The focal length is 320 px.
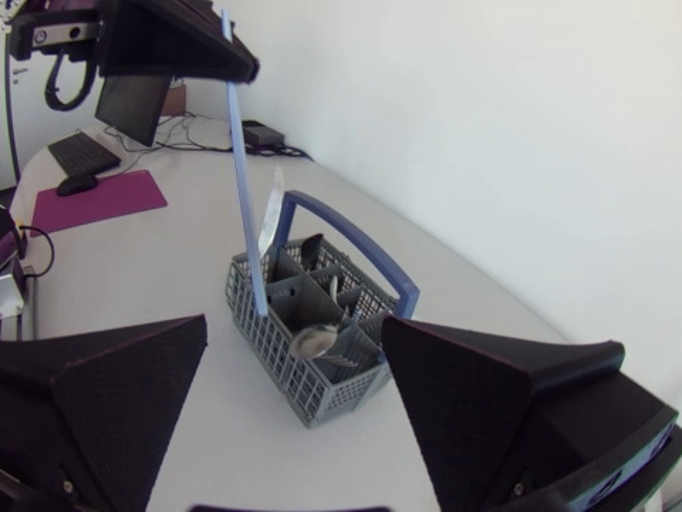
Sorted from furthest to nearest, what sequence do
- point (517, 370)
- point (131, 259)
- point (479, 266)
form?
point (479, 266)
point (131, 259)
point (517, 370)

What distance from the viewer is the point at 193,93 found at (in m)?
1.74

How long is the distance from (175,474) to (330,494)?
17.1 cm

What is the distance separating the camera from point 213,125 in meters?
1.28

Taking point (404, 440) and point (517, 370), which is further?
point (404, 440)

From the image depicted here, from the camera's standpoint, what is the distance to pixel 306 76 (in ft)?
3.38

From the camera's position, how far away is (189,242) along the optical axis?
1.921 feet

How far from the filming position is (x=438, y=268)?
720 millimetres

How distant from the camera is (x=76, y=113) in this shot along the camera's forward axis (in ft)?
5.57

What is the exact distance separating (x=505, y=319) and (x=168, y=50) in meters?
0.71

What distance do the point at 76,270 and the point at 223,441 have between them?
1.331ft

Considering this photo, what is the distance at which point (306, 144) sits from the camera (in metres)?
1.13

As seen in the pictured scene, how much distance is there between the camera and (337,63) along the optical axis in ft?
3.01

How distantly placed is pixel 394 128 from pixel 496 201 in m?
0.35

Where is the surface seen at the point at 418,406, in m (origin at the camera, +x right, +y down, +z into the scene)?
(0.024, 0.044, 0.086)

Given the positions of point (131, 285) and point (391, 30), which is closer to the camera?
point (131, 285)

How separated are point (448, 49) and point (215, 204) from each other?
70.2 centimetres

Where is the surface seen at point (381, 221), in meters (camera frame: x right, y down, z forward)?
(0.107, -0.090, 0.842)

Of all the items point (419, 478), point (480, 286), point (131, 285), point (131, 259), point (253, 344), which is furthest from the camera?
point (480, 286)

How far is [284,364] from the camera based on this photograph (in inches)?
14.00

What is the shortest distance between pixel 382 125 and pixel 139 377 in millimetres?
924

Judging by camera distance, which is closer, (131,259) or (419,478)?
(419,478)

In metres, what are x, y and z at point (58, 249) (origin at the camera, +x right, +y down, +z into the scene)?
(-0.548, -0.005, 0.456)
